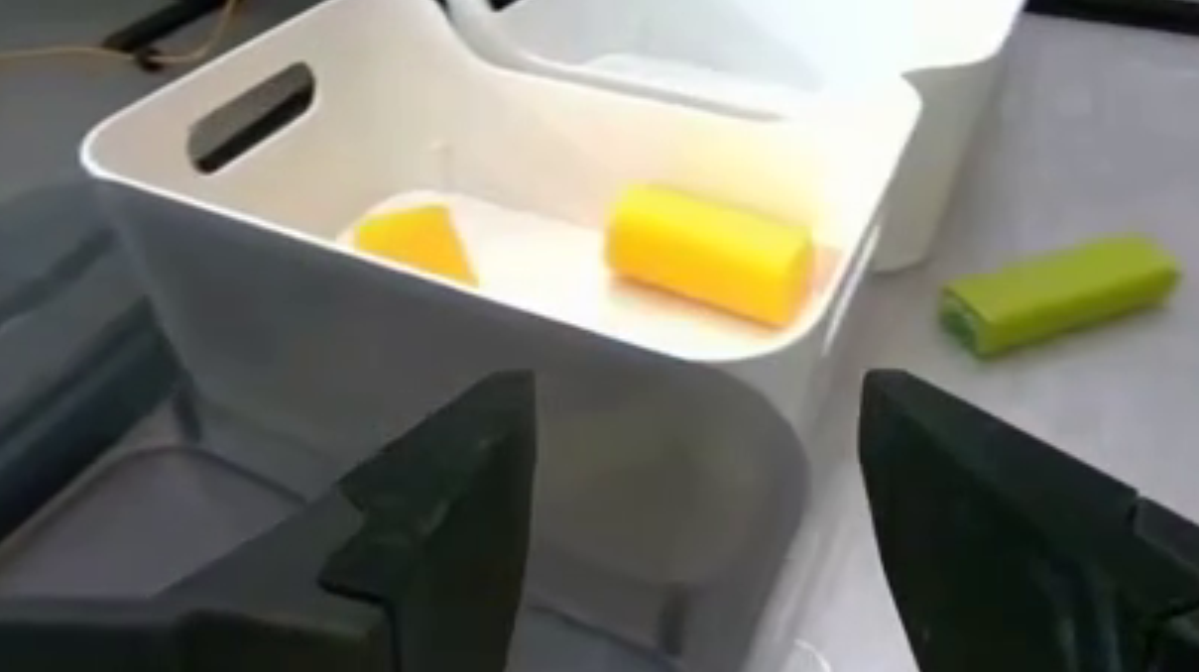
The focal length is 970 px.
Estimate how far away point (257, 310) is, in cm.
23.2
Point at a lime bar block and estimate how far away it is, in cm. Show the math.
Pixel: (1013, 307)
Endpoints: (943, 326), (1175, 259)
Span in pixels = sqrt((1175 - 943)**2 + (326 - 259)**2) = 241 px
True span ~ 8.0 cm
Distance = focal length * true span / span in pixels = 970 * 8.0 / 241 = 32.2 cm
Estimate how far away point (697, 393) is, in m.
0.176
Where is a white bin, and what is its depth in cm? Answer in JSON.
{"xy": [736, 4], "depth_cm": 42.1}
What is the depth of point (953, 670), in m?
0.082
